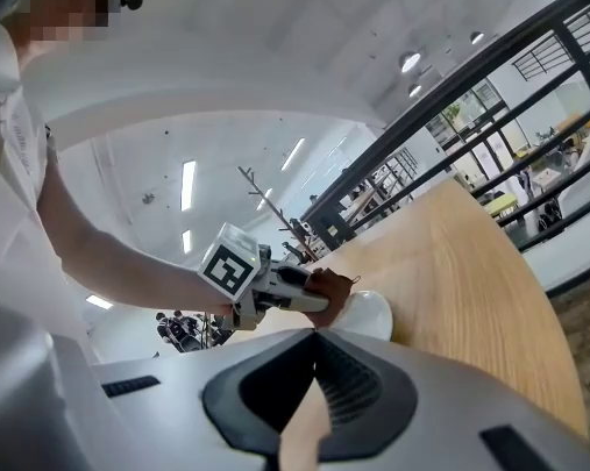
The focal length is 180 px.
- foreground pick, the cloth @ (335,286) vs the plate @ (371,318): plate
- camera depth of point (348,389) (inches): 2.6
- point (328,143) distance from viewpoint (inches): 189.9
- further back: point (204,172) or point (230,276): point (204,172)
